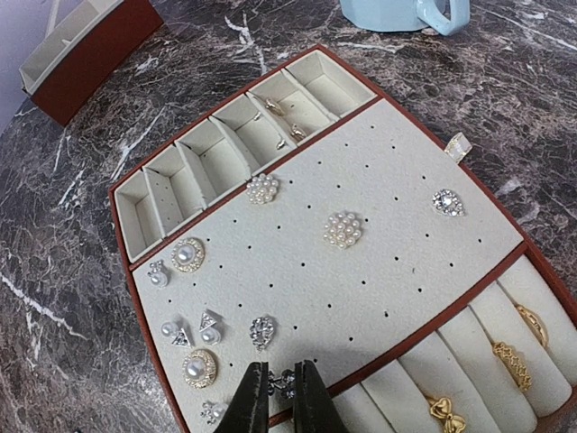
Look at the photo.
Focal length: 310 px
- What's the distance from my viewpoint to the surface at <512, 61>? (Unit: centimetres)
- Roughly 14.3 centimetres.
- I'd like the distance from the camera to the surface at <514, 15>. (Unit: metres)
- Roughly 0.157 metres.
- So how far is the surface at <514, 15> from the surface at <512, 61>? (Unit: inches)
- Roughly 2.6 inches.
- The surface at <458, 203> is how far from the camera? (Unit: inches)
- Roughly 4.0 inches.
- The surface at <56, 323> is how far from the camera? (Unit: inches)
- Roughly 6.9 inches.
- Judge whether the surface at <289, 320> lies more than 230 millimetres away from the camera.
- No.
